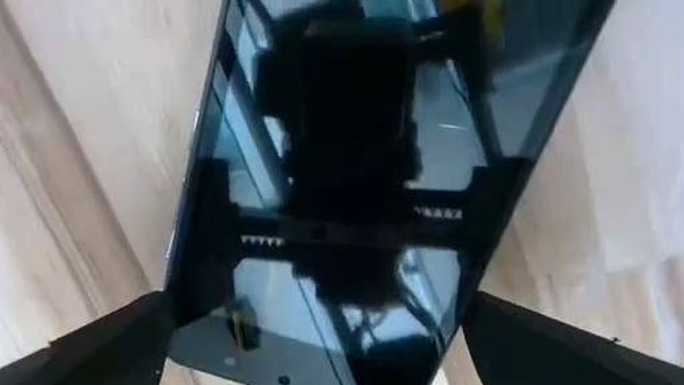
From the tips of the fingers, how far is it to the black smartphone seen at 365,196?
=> 0.034 m
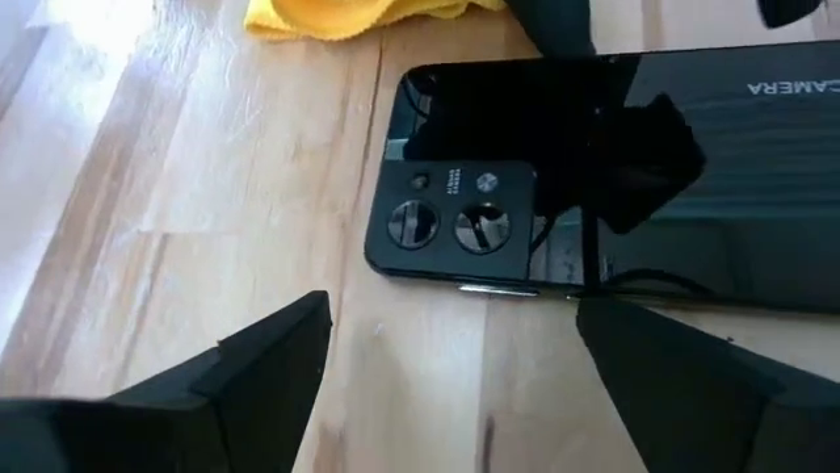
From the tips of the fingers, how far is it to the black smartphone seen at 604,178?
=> 0.054 m
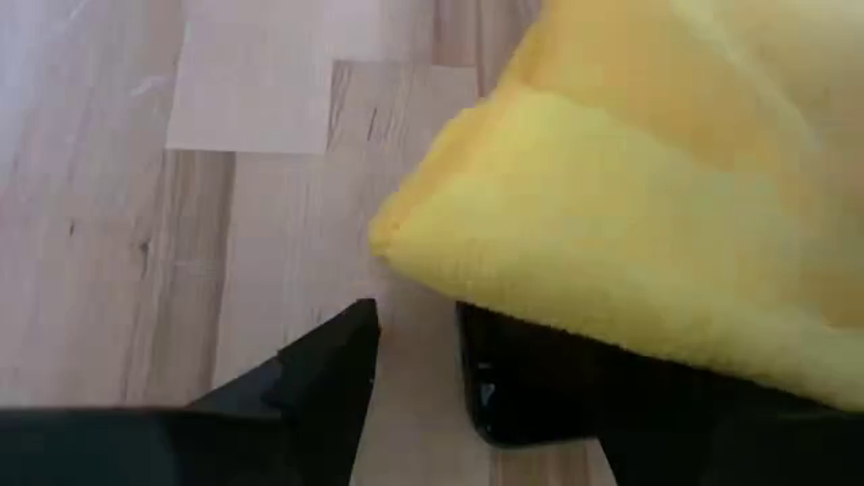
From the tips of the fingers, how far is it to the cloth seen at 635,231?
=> 0.046 m
